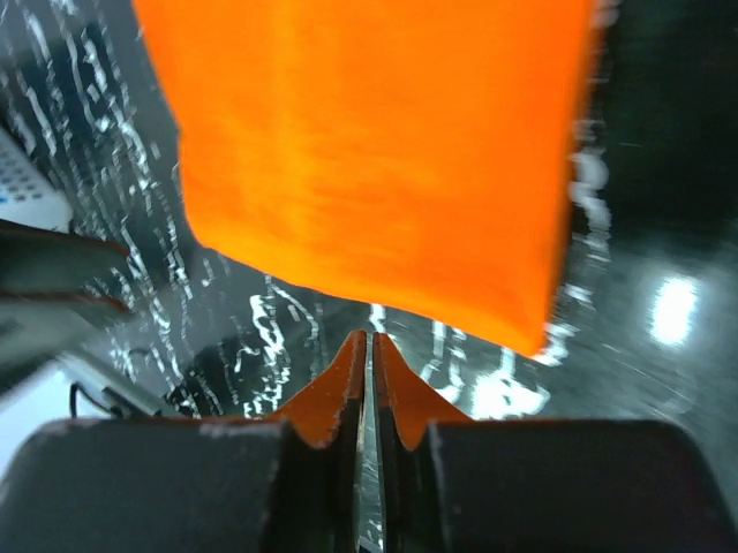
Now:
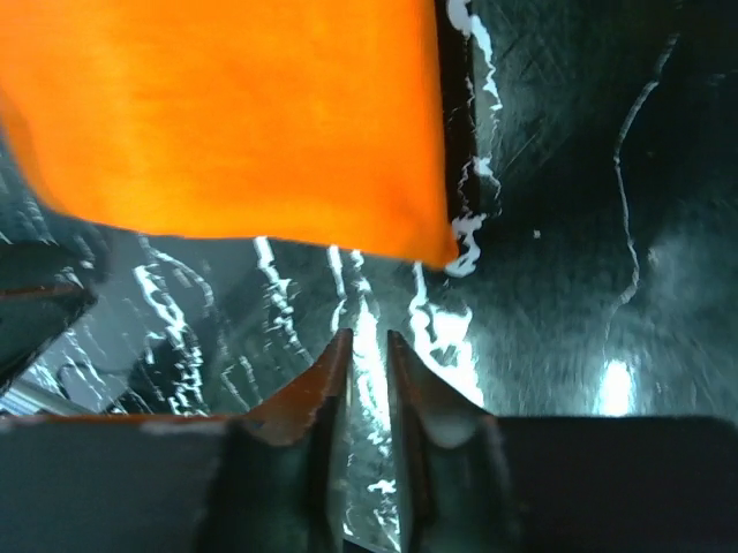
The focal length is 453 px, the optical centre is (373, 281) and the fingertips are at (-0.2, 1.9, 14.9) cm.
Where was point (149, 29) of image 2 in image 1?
[341, 152]
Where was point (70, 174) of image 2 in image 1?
[231, 225]
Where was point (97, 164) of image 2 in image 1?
[261, 225]
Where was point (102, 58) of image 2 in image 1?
[293, 160]
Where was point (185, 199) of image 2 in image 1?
[334, 269]
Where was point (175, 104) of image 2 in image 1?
[347, 203]
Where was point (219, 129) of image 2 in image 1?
[379, 229]
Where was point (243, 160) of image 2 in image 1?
[393, 254]
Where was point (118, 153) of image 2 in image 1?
[284, 223]
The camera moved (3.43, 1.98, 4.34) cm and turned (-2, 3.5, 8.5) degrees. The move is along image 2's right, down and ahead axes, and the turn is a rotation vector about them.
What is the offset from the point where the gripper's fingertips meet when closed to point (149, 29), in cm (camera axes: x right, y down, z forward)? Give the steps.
Same point in image 1: (341, 152)
Lens distortion: small
Without the rotation = (341, 152) rotated by (2, -3.5, -8.5) degrees = (292, 142)
Parallax in x = 292 − 149 = 143 px
Pixels from centre = 292 − 373 = -81 px
Depth = (focal length × move right − pixels from centre × move ahead) ÷ parallax = (453 × 3.43 − (-81) × 4.34) ÷ 143 = (1553.79 − (-351.54)) ÷ 143 = 1905.33 ÷ 143 = 13.3 cm
Right of the camera ≈ -6.7 cm
Down from the camera ≈ -7.5 cm
From the fingertips = (right, down, depth) − fingertips = (-6.7, -7.5, 13.3) − (-0.2, 1.9, 14.9) = (-6.5, -9.4, -1.6) cm
If I closed now, would that point be between the fingertips? no
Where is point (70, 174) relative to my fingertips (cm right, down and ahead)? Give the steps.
Same point in image 1: (231, 225)
Lens distortion: small
Without the rotation = (231, 225) rotated by (2, -3.5, -8.5) degrees = (191, 232)
Parallax in x = 191 − 70 = 121 px
Pixels from centre = 191 − 373 = -182 px
Depth = (focal length × move right − pixels from centre × move ahead) ÷ parallax = (453 × 3.43 − (-182) × 4.34) ÷ 121 = (1553.79 − (-789.88)) ÷ 121 = 2343.67 ÷ 121 = 19.4 cm
Right of the camera ≈ -13.2 cm
Down from the camera ≈ -4.6 cm
From the fingertips = (right, down, depth) − fingertips = (-13.2, -4.6, 19.4) − (-0.2, 1.9, 14.9) = (-13.0, -6.5, 4.5) cm
If I closed now, would that point be between the fingertips? no
